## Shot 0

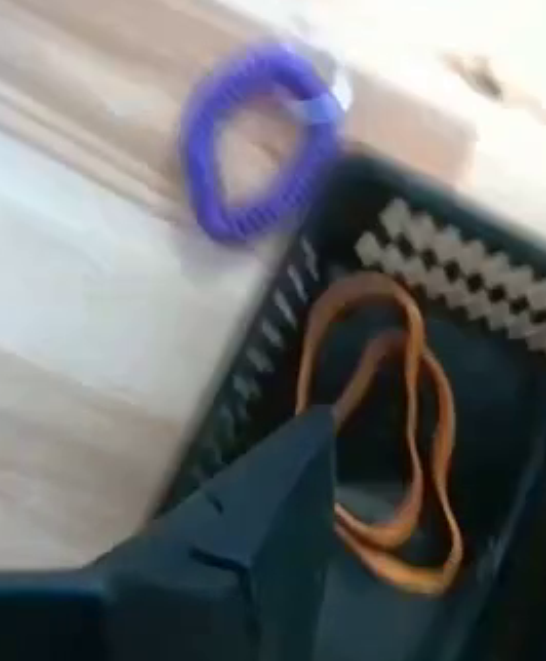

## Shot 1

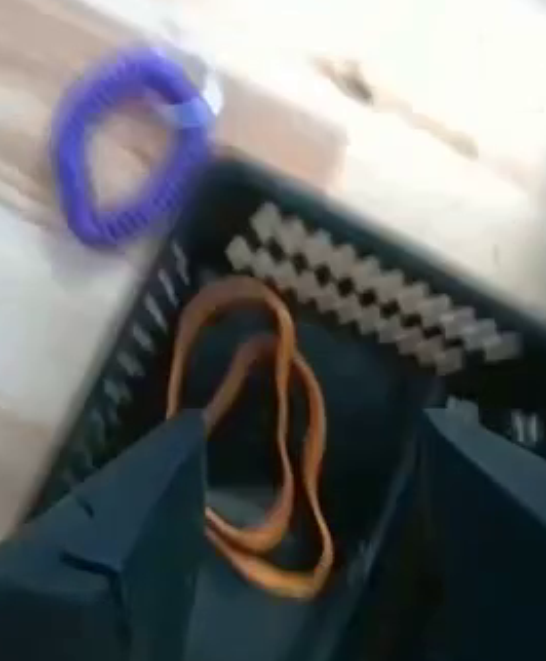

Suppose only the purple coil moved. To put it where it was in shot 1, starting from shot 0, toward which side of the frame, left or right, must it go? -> left
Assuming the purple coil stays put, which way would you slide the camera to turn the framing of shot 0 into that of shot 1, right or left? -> right
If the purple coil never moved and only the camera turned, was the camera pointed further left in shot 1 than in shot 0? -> no
